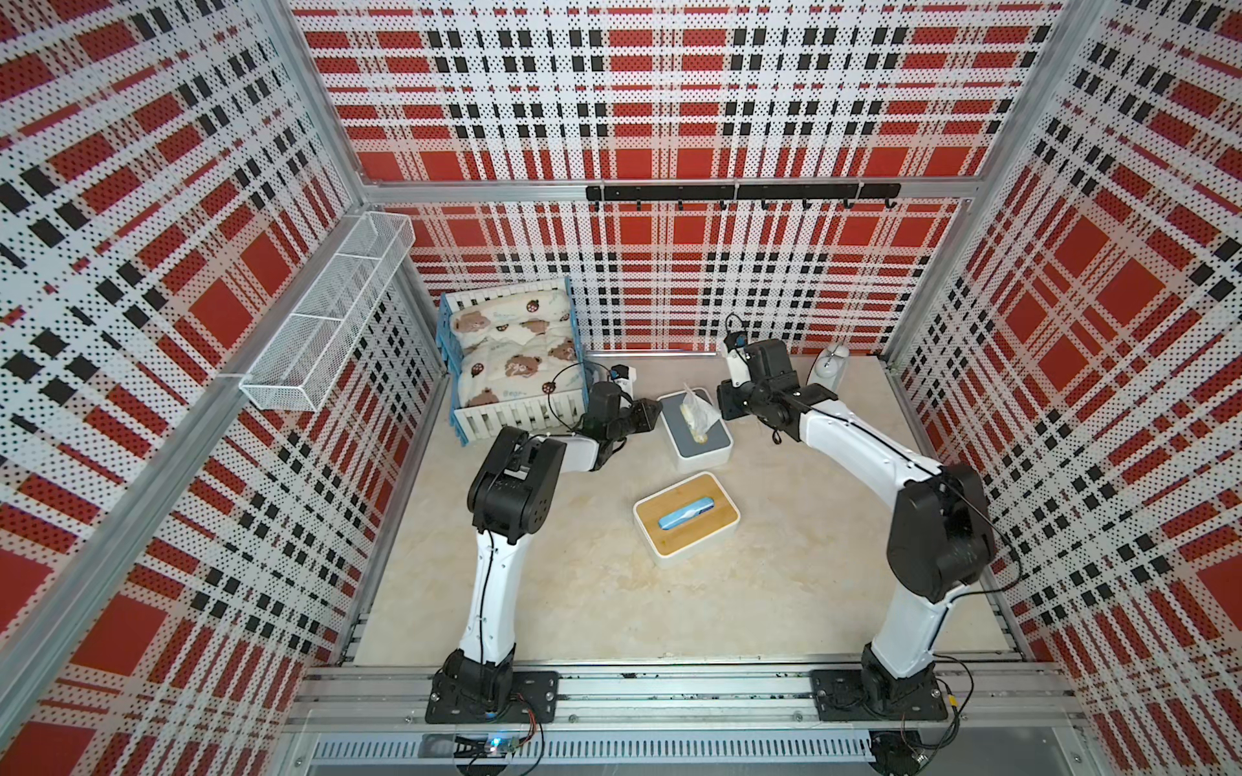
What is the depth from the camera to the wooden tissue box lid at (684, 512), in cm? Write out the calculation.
Edge pixels: (644, 531), (725, 492)
Real size ≈ 17.6 cm
Size in pixels = √((725 - 644)² + (531 - 492)²) = 90 px
Focal length ≈ 470 px
Distance = focal length · real size / size in pixels = 470 · 17.6 / 90 = 91.9 cm
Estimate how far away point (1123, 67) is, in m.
0.67
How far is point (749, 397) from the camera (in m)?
0.79
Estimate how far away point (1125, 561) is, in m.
0.67
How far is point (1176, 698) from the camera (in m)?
0.60
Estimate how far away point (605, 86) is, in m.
0.79
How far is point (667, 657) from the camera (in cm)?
79.4
